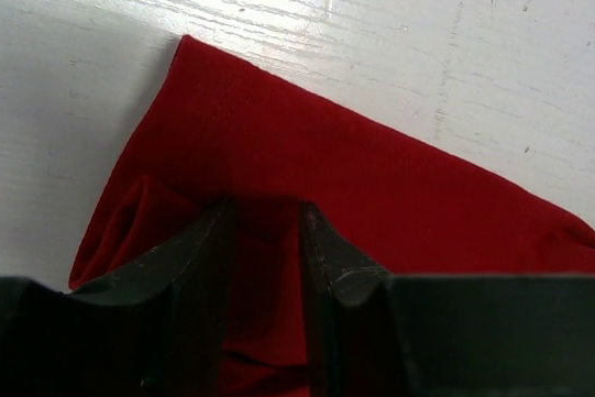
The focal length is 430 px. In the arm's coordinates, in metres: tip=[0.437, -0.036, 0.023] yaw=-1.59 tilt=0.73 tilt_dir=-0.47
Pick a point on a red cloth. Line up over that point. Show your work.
Red cloth: pixel (226, 130)
Going straight down, the gripper lands at: (261, 208)
Gap right in the picture ≈ -0.013 m
Gap up in the picture ≈ 0.029 m
Picture right, in the arm's axes = (cos(yaw), sin(yaw)) = (cos(-1.59), sin(-1.59)) = (-0.019, -1.000)
Picture up, in the arm's axes = (-sin(yaw), cos(yaw)) = (1.000, -0.019)
Move = gap right × picture right + gap up × picture up = -0.013 × (-0.019, -1.000) + 0.029 × (1.000, -0.019) = (0.029, 0.012) m
Goal = tip + move = (0.437, -0.036) + (0.029, 0.012) = (0.466, -0.024) m
Distance to move = √(0.029² + 0.012²) = 0.031 m
Lined up before moving (within 0.02 m)? 0.031 ≥ 0.02, so no
